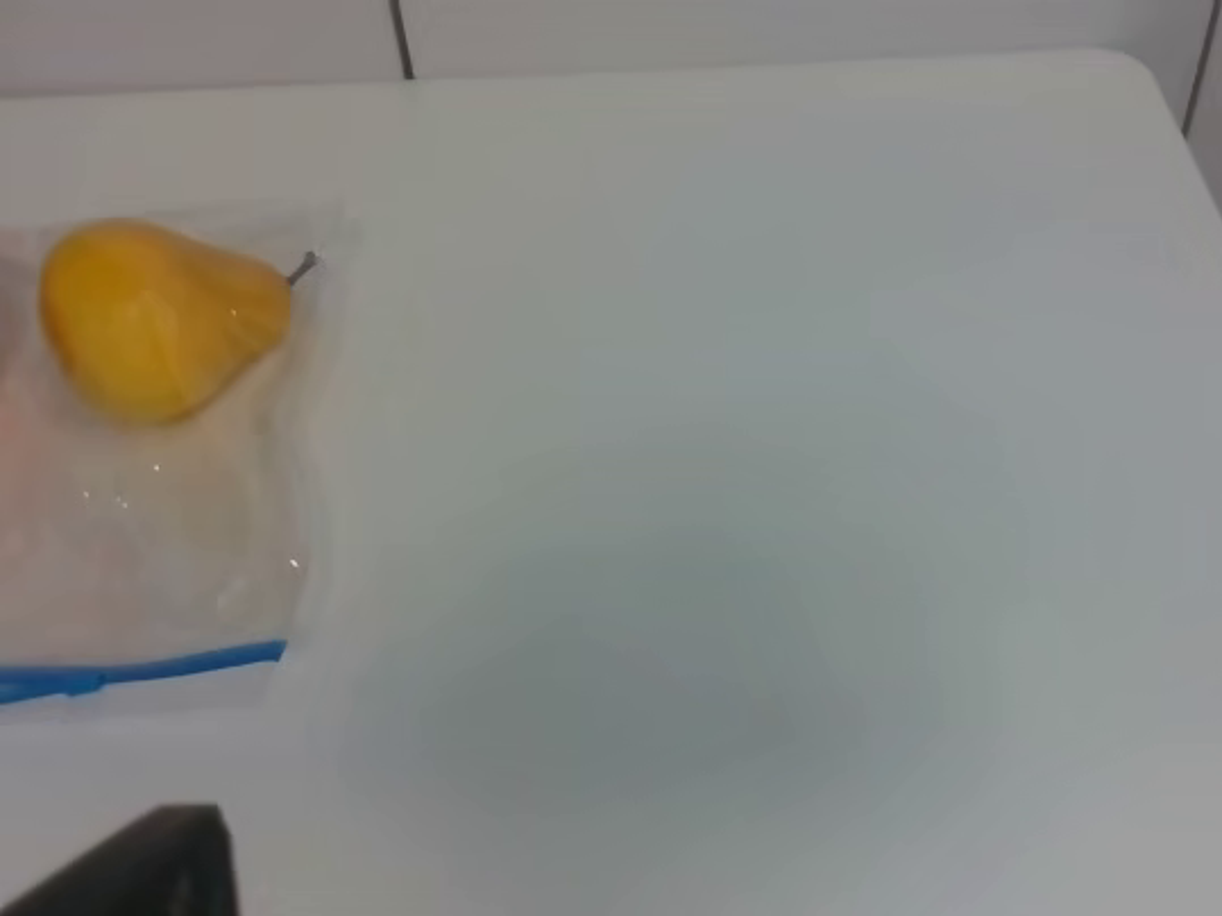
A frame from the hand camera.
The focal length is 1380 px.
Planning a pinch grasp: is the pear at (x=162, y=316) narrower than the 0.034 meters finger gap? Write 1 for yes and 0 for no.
0
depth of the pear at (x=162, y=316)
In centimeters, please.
46
